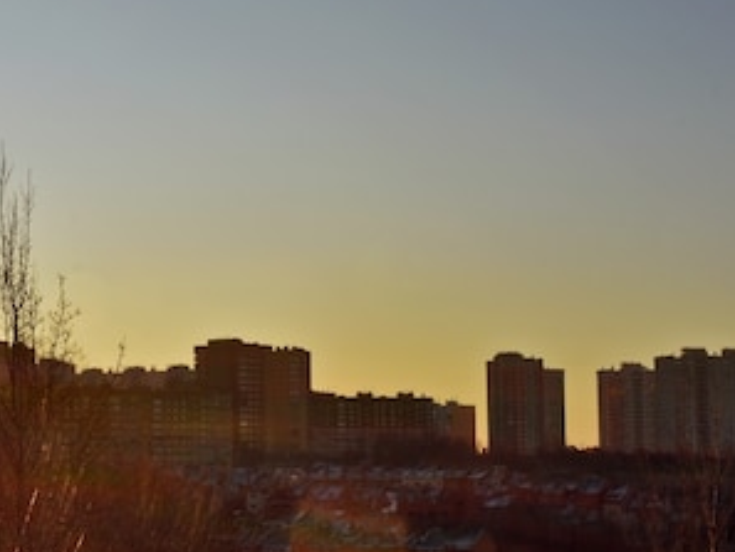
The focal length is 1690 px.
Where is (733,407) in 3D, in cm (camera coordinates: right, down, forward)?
(1567, 565, 7395)

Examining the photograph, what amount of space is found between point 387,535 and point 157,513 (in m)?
56.4

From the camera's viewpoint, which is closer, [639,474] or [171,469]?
[171,469]

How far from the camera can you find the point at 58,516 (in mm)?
9127

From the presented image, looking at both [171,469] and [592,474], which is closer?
[171,469]

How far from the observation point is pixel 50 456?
10954mm

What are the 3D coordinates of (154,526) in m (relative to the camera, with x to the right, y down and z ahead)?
(-1.64, 1.94, 12.96)

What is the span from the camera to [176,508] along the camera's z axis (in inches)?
535

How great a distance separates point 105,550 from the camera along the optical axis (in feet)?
40.8

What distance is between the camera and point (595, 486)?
76.8 metres

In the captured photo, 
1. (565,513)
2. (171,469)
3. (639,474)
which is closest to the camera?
(171,469)

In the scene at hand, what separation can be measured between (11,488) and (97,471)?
2.61 m

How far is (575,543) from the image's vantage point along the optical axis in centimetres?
7077

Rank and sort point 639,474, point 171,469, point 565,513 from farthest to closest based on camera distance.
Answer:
point 565,513, point 639,474, point 171,469

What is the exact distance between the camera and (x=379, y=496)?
78.8 meters

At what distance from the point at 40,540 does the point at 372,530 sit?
6159 centimetres

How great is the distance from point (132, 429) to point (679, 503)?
23.5 feet

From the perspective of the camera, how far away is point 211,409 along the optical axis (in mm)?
70414

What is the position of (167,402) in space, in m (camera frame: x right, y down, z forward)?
(-5.18, 3.27, 43.42)

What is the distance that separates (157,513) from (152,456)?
59.8 inches

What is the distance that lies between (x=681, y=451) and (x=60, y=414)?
8698 millimetres

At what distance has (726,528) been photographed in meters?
14.8
